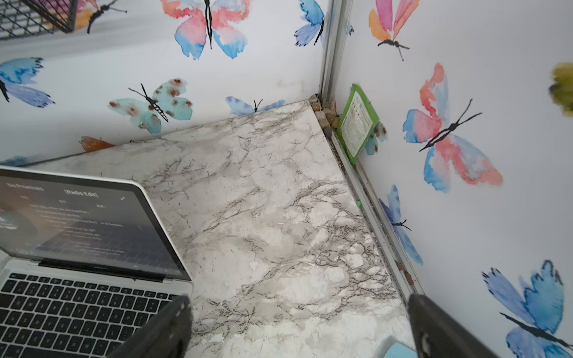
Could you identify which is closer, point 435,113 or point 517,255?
point 517,255

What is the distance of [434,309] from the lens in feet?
0.270

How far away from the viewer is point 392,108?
0.364 meters

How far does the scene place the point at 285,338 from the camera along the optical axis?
0.334 metres

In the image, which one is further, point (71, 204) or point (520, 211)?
point (71, 204)

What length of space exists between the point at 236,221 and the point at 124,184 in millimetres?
213

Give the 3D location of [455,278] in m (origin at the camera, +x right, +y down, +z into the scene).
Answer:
(0.253, 0.138, 0.325)

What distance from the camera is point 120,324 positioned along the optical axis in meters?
0.342

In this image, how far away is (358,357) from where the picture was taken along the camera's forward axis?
0.322m

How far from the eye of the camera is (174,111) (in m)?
0.485

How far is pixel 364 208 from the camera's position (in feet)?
1.438

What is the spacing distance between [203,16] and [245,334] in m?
0.469

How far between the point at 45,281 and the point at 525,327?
666 mm

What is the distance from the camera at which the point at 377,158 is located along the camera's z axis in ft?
1.442

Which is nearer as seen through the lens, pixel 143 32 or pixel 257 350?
pixel 257 350

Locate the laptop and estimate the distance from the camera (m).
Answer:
(76,296), 0.358 m

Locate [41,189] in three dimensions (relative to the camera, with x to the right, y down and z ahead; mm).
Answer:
(-256, 10, 246)

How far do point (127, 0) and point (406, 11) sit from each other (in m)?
0.389
